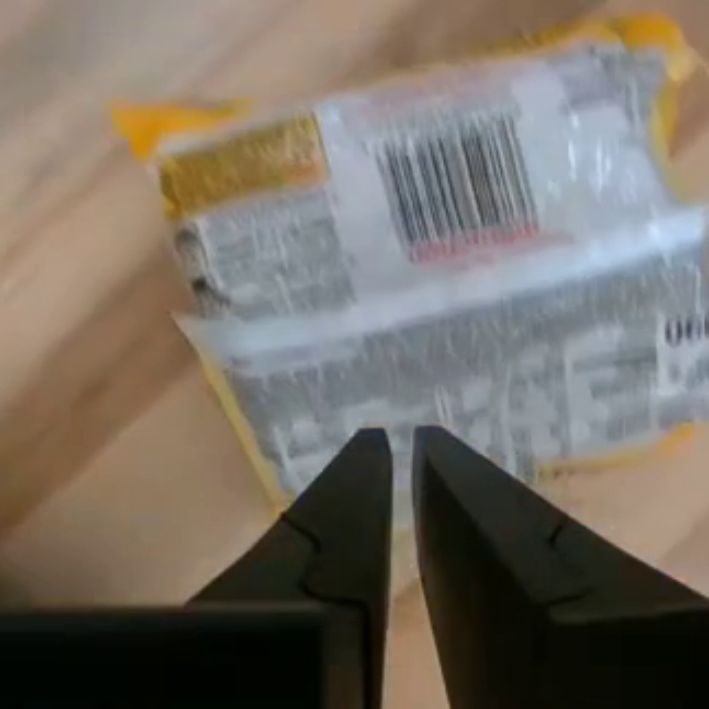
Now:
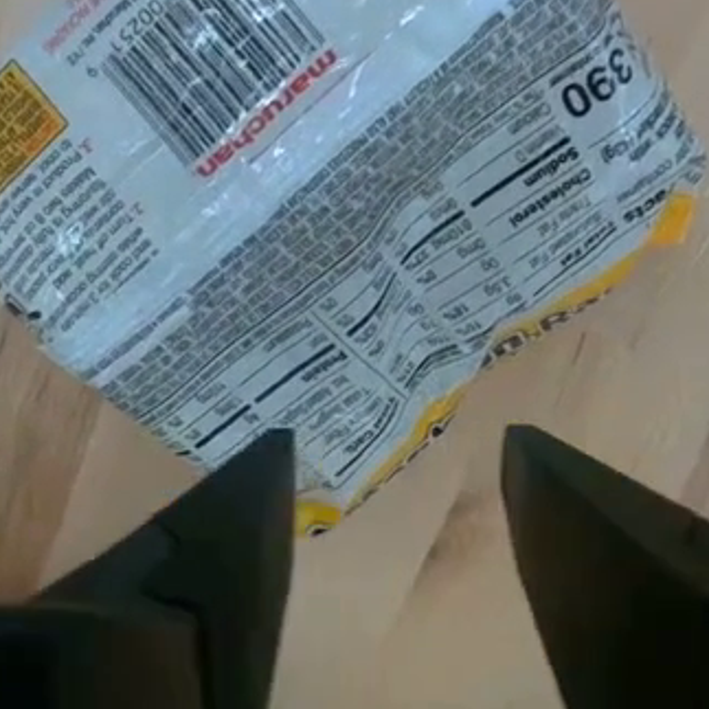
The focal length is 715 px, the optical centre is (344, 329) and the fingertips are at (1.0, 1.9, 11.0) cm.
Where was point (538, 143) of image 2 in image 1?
[638, 349]
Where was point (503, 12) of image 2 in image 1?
[665, 259]
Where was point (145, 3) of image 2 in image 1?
[430, 130]
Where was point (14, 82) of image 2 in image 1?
[305, 128]
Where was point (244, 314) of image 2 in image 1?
[390, 373]
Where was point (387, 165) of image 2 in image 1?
[543, 317]
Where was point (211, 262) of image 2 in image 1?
[389, 324]
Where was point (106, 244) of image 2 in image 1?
[315, 275]
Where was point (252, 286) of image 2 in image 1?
[409, 355]
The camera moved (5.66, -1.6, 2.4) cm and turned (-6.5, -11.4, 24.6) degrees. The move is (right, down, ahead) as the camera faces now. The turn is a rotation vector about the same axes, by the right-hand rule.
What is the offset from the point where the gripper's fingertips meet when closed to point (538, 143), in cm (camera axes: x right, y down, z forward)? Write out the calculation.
In image 1: (638, 349)
Lens distortion: small
Corrected for the turn = (638, 349) rotated by (6.5, 11.4, -24.6) degrees = (783, 95)
Parallax in x = 783 - 538 = 245 px
Pixels from centre = 783 - 344 = 439 px
Depth = (focal length × move right - pixels from centre × move ahead) / parallax = (715 × 5.66 - 439 × 2.4) / 245 = (4046.9 - 1053.6) / 245 = 2993.3 / 245 = 12.2 cm
Right of the camera = (x - centre x) × depth / focal length = (538 - 344) × 12.2 / 715 = 3.3 cm
Down from the camera = (y - centre y) × depth / focal length = (143 - 329) × 12.2 / 715 = -3.2 cm
Offset = (right, down, depth) - fingertips = (3.3, -3.2, 12.2) - (1.0, 1.9, 11.0) = (2.3, -5.1, 1.2) cm
Between the fingers? no
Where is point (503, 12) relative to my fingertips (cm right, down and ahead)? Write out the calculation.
In image 1: (665, 259)
Lens distortion: small
Corrected for the turn = (665, 259) rotated by (6.5, 11.4, -24.6) degrees = (775, -15)
Parallax in x = 775 - 503 = 272 px
Pixels from centre = 775 - 344 = 431 px
Depth = (focal length × move right - pixels from centre × move ahead) / parallax = (715 × 5.66 - 431 × 2.4) / 272 = (4046.9 - 1034.4) / 272 = 3012.5 / 272 = 11.1 cm
Right of the camera = (x - centre x) × depth / focal length = (503 - 344) × 11.1 / 715 = 2.5 cm
Down from the camera = (y - centre y) × depth / focal length = (12 - 329) × 11.1 / 715 = -4.9 cm
Offset = (right, down, depth) - fingertips = (2.5, -4.9, 11.1) - (1.0, 1.9, 11.0) = (1.5, -6.8, 0.1) cm
Between the fingers? no
